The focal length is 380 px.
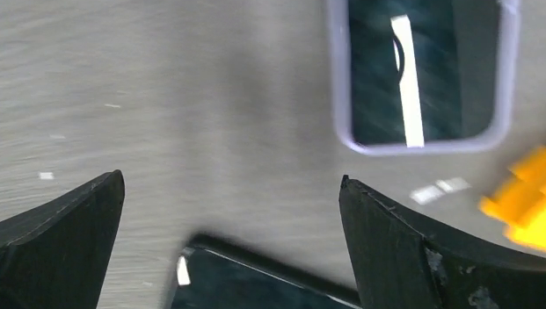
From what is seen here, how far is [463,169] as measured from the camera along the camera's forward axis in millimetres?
206

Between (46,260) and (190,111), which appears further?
(190,111)

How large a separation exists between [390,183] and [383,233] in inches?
4.25

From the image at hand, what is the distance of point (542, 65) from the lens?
0.189 m

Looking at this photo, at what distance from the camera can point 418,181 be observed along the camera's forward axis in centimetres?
21.1

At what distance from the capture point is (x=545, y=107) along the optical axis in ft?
0.635

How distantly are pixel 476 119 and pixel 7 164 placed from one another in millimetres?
277

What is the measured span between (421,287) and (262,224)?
14.4 centimetres

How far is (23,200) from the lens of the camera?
0.242 metres

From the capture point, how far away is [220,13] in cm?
19.6

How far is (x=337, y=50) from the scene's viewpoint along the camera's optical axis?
0.621 ft

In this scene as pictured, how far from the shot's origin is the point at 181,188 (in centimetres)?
22.6

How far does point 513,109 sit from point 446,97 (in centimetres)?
3.7

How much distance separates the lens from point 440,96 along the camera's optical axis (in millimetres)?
187

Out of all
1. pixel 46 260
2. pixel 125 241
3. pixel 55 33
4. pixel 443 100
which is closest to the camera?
pixel 46 260

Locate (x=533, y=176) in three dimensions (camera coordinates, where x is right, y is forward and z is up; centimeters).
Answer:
(12.5, 19.6, -1.0)

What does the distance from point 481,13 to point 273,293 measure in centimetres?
18.0

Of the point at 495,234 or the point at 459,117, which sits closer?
the point at 459,117

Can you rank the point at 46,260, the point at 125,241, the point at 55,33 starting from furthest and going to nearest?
the point at 125,241
the point at 55,33
the point at 46,260

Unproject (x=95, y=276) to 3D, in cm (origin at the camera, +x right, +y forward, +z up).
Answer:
(-5.8, 12.0, -4.0)

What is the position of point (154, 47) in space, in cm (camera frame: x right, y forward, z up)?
(-6.6, 20.4, 5.9)

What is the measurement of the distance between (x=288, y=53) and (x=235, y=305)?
0.499 ft

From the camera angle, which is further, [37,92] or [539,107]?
[37,92]
